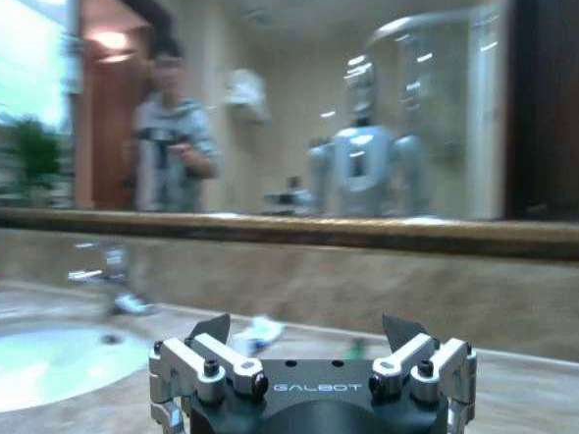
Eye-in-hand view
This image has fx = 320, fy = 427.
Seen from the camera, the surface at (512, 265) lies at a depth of 56.1 centimetres.
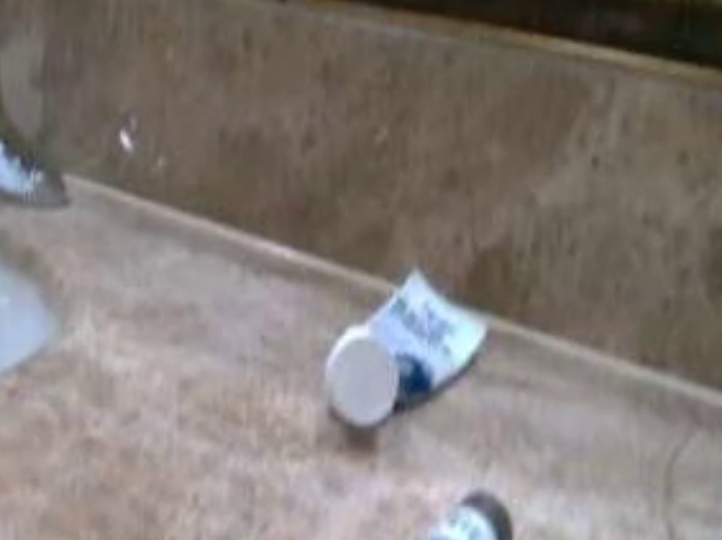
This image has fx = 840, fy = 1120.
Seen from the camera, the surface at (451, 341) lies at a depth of 45.9 centimetres.
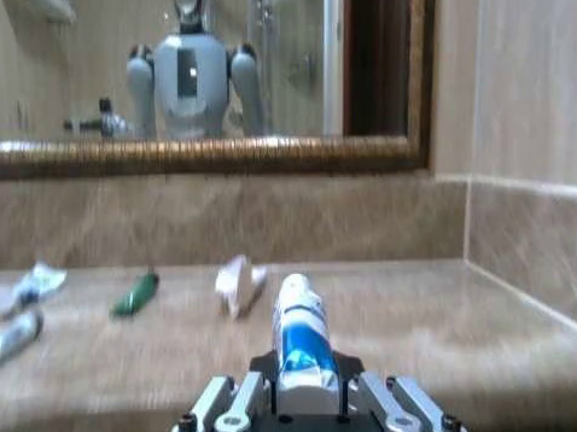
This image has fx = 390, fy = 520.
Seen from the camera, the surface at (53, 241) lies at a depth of 71.6 centimetres.
